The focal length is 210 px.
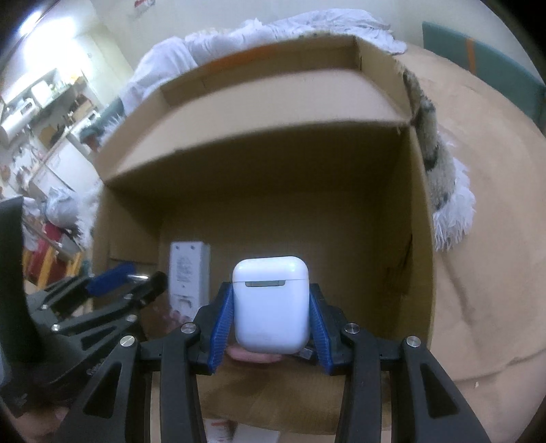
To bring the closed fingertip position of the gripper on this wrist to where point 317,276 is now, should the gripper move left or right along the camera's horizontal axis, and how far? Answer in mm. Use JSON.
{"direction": "right", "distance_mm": 42}

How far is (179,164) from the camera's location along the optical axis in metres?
0.149

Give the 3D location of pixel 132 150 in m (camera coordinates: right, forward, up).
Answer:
(-0.160, 0.187, 0.099)

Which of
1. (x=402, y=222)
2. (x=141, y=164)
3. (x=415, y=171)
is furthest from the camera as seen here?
(x=141, y=164)

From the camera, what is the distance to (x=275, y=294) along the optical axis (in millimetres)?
103

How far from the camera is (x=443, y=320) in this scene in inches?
5.77

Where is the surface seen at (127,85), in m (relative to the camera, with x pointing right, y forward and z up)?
(-0.397, 0.356, 0.415)

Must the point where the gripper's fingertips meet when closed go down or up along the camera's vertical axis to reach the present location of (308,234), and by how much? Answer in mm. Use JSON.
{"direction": "up", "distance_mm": 38}

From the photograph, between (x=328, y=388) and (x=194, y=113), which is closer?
(x=328, y=388)

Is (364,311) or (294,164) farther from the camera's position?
(364,311)

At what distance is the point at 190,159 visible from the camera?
0.469ft

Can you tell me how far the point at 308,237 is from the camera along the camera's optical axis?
20.0 centimetres

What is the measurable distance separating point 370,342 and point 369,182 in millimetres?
146

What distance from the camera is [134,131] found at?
206 mm

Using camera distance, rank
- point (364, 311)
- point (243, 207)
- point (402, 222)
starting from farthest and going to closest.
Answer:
1. point (243, 207)
2. point (364, 311)
3. point (402, 222)

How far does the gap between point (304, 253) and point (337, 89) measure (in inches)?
6.03

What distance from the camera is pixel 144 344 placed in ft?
0.216

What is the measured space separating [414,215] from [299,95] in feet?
0.405

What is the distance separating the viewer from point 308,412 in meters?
0.145

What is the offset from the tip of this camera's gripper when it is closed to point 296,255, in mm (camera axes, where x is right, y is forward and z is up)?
(23, 71, 19)

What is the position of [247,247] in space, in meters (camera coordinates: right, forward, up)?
(-0.026, 0.216, -0.011)

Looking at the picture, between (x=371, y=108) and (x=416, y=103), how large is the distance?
32 millimetres

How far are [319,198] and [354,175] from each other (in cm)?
4.9

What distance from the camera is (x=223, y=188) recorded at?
203mm

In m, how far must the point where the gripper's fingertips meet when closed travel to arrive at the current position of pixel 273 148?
0.095

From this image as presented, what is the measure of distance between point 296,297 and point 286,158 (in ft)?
0.316

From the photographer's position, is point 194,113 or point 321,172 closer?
point 321,172
